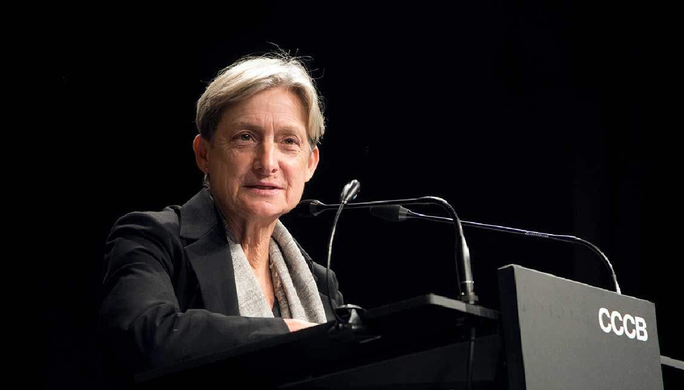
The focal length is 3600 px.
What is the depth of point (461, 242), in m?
4.202
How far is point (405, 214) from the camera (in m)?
4.388
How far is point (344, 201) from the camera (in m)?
4.058
